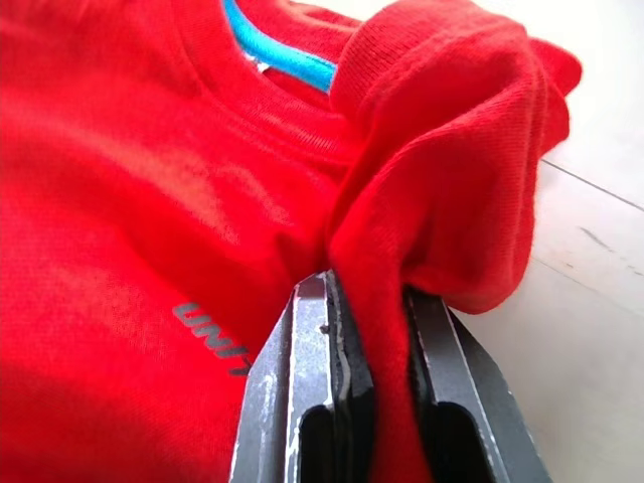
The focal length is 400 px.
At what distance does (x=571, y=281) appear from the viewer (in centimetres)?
10.7

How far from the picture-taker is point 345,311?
72 millimetres

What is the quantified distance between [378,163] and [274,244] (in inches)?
1.20

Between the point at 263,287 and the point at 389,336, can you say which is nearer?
the point at 389,336

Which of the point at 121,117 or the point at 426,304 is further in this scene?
the point at 121,117

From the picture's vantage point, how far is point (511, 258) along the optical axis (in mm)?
71

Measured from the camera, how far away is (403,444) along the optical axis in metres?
0.062

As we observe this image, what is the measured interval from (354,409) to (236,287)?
0.138 feet

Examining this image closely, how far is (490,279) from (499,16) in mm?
50

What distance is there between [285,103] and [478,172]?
6.0 cm

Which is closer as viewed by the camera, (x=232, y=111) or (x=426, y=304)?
(x=426, y=304)

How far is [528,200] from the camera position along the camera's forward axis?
70 mm

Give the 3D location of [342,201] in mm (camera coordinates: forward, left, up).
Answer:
(85, -4, 8)

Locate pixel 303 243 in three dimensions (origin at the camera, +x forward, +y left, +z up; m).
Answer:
(0.092, 0.004, -0.001)

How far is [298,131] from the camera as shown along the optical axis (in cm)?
10.3

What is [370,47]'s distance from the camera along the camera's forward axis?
79mm

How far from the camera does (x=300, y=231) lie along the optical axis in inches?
3.66

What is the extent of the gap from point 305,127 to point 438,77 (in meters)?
0.040

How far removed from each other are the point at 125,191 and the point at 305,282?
0.054 m

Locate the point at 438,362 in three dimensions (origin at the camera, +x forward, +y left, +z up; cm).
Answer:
(6.2, -1.8, -2.0)

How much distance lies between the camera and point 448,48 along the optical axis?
71 millimetres
